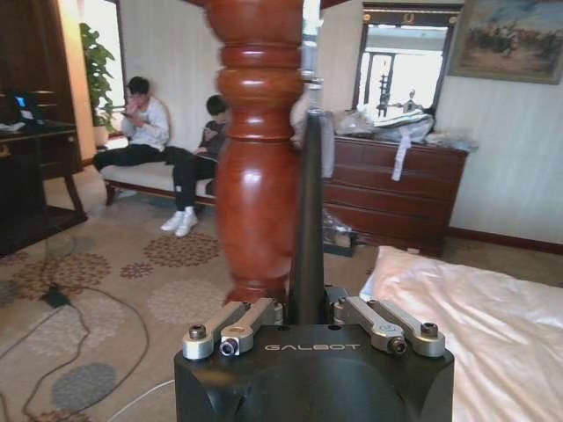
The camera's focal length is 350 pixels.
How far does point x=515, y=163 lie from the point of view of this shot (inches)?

Around 116.4 inches.

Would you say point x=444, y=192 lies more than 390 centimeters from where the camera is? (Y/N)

N.

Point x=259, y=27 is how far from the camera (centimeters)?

Around 23.7 centimeters.

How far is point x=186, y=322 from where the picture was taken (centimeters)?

Around 190.7 centimeters.

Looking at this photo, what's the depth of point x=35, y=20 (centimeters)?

Around 349.6 centimeters.

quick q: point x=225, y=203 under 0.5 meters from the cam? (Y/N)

Y.

